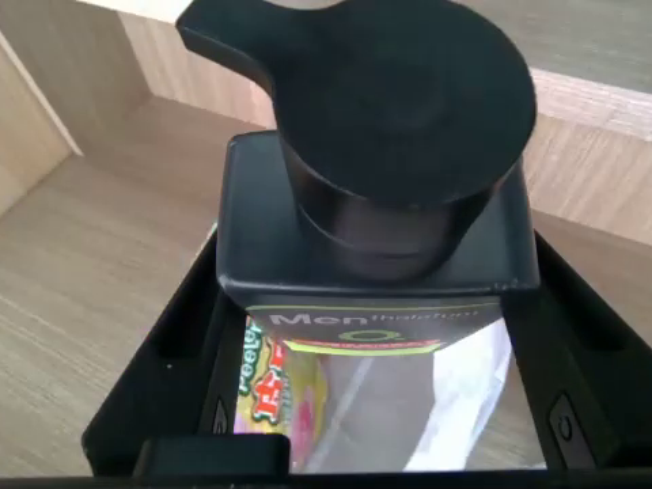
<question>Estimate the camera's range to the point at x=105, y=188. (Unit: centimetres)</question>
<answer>Around 52.6 cm</answer>
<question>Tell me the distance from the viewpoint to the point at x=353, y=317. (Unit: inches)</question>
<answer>Around 4.0 in</answer>
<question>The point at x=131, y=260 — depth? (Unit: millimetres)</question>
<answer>Around 468 mm</answer>
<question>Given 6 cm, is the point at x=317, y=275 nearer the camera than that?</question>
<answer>No</answer>
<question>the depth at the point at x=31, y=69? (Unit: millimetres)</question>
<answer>Around 501 mm</answer>
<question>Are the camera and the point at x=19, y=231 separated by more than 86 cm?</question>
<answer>No</answer>
